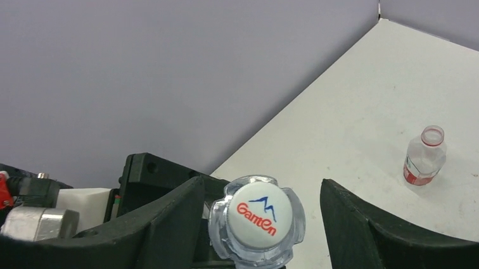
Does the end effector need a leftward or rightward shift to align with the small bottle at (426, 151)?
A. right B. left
A. right
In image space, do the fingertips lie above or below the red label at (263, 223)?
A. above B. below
A. above
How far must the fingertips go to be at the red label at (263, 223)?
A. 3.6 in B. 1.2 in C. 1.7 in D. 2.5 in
B. 1.2 in
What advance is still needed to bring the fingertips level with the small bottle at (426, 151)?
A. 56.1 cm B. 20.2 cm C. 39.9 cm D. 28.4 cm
B. 20.2 cm
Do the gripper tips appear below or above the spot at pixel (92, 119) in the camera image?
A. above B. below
B. below
